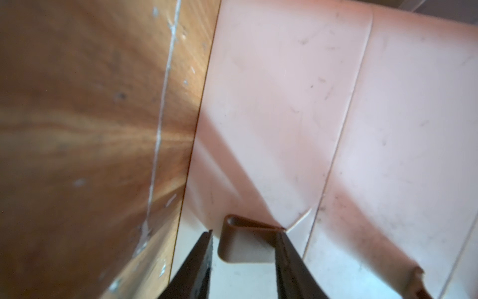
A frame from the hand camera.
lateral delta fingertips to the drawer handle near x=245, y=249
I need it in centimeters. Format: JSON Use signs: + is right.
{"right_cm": 0.2}
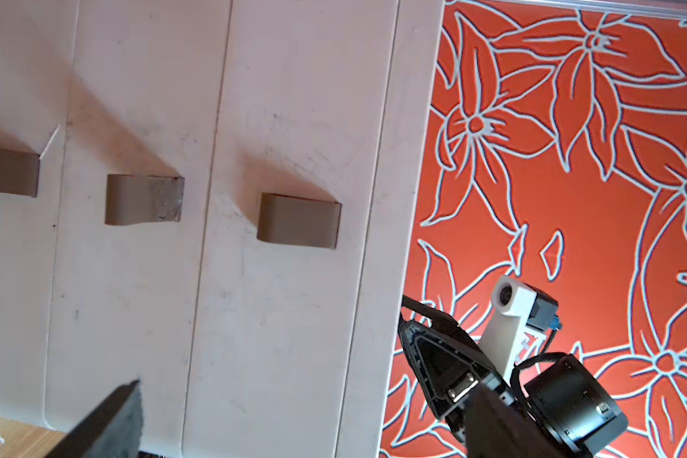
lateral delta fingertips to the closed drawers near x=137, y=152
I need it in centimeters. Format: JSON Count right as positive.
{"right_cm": -7.7}
